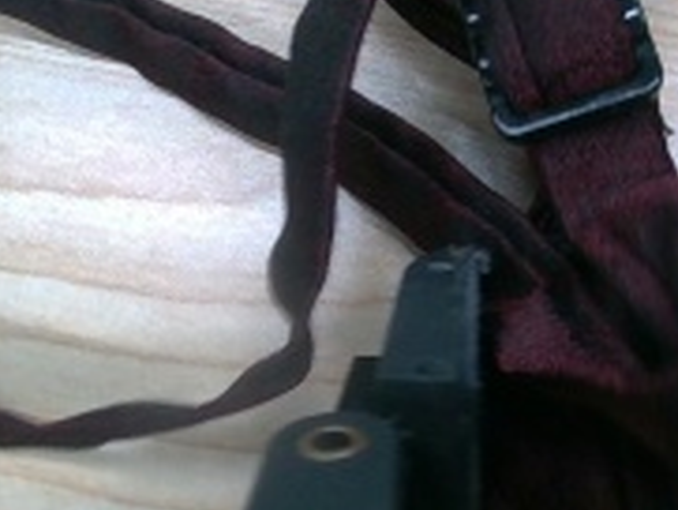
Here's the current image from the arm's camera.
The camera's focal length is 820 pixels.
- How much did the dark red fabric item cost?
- Can't tell from the photo.
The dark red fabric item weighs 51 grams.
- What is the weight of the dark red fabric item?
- The dark red fabric item weighs 51 grams.
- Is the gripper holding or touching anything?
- The dark gripper at the bottom is up against the dark red fabric, but it's not clear whether it is gripping it.
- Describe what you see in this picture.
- A dark red fabric item with long thin straps and a black buckle lies on a pale wooden surface, with a dark gripper at the bottom of the view.
- distance camera the strap seen at (54, 1)
- roughly 13.2 cm
